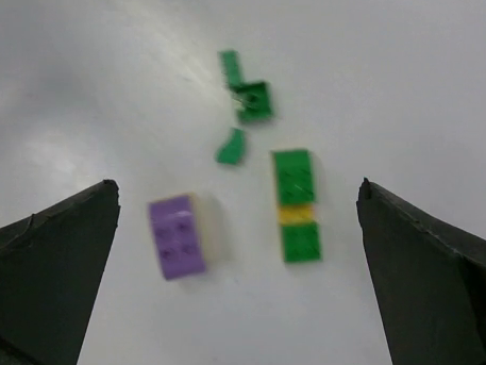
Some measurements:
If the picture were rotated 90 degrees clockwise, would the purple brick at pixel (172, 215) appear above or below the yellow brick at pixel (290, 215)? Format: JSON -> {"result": "above"}
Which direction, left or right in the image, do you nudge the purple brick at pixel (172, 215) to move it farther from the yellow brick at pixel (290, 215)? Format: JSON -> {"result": "left"}
